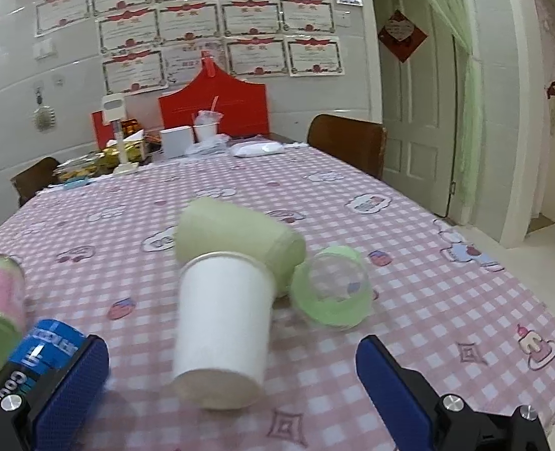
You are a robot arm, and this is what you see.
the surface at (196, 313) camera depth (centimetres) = 17.6
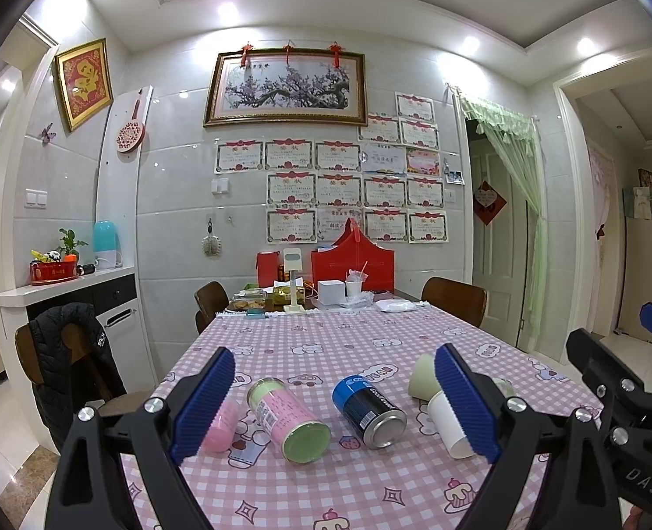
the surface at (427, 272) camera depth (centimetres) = 159.4
